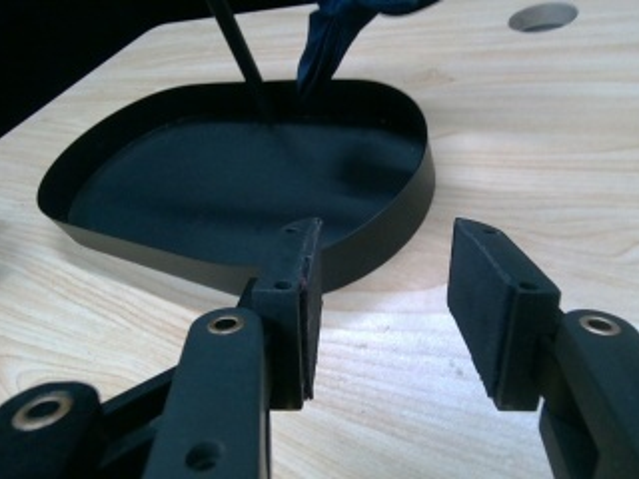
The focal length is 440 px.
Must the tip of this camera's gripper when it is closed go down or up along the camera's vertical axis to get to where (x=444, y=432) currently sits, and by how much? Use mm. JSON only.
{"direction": "down", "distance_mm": 62}

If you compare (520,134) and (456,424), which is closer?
(456,424)

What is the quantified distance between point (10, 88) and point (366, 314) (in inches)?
47.33

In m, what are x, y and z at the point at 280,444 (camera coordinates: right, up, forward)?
(-0.015, -0.079, 0.169)

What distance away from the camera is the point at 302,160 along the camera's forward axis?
0.288 metres

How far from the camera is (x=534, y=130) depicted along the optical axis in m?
0.239

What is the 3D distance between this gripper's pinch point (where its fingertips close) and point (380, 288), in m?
0.093

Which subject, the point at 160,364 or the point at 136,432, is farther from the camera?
the point at 160,364

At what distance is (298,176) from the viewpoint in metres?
0.279

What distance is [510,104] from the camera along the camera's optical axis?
262mm

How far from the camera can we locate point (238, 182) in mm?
297

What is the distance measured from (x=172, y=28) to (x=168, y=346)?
0.539 meters

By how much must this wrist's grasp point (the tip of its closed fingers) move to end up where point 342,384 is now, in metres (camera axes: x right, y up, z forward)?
(-0.007, -0.053, 0.066)

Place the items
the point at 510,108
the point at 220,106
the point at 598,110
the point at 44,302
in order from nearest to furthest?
the point at 598,110 < the point at 510,108 < the point at 44,302 < the point at 220,106

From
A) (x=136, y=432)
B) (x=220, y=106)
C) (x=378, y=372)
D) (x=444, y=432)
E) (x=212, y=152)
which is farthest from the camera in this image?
(x=220, y=106)

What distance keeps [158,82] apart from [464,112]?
356 mm

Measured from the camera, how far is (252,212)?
0.270 metres

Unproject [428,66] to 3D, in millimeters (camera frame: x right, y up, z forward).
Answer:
(83, 132, 325)

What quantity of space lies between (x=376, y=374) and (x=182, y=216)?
17.6cm

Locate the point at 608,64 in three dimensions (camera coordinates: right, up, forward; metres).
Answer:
(0.181, 0.110, 0.257)

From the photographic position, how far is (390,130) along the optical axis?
0.277m

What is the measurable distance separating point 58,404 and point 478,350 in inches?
2.78

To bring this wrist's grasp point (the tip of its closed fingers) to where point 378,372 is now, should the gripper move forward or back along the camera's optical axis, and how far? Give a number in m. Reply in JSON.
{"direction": "forward", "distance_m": 0.064}

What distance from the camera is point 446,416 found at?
155mm

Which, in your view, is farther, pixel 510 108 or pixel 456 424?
pixel 510 108

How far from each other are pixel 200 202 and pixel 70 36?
46.03 inches

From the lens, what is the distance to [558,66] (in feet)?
0.895
